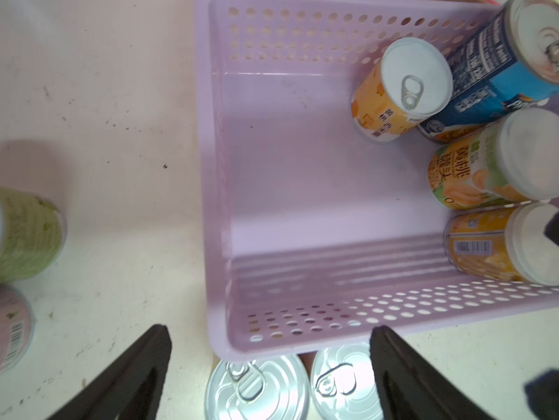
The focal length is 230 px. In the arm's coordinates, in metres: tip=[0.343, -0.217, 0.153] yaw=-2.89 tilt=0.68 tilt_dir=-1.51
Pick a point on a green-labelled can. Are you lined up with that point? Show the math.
Green-labelled can: at (23, 237)
Going straight down, the gripper lands at: (248, 290)
Gap right in the image ≈ -0.169 m
Gap up in the image ≈ 0.046 m
Image right, in the arm's axes = (cos(yaw), sin(yaw)) = (cos(-2.89), sin(-2.89)) = (-0.969, -0.249)
Image up, in the arm's axes = (-sin(yaw), cos(yaw)) = (0.249, -0.969)
Move = gap right × image right + gap up × image up = -0.169 × (-0.969, -0.249) + 0.046 × (0.249, -0.969) = (0.175, -0.002) m
Target = tip + move = (0.343, -0.217) + (0.175, -0.002) = (0.518, -0.219) m
Length of the move = √(0.175² + (-0.002)²) = 0.175 m
Lined up (within 0.02 m)? 0.175 ≥ 0.02, so no
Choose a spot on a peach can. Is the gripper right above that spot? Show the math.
Peach can: at (458, 179)
Going straight down, the gripper lands at: (248, 290)
Gap right in the image ≈ 0.212 m
Gap up in the image ≈ 0.101 m
Image right, in the arm's axes = (cos(yaw), sin(yaw)) = (cos(-2.89), sin(-2.89)) = (-0.969, -0.249)
Image up, in the arm's axes = (-sin(yaw), cos(yaw)) = (0.249, -0.969)
Move = gap right × image right + gap up × image up = 0.212 × (-0.969, -0.249) + 0.101 × (0.249, -0.969) = (-0.180, -0.151) m
Target = tip + move = (0.343, -0.217) + (-0.180, -0.151) = (0.163, -0.368) m
Length of the move = √((-0.180)² + (-0.151)²) = 0.235 m
Lined up (within 0.02 m)? 0.235 ≥ 0.02, so no
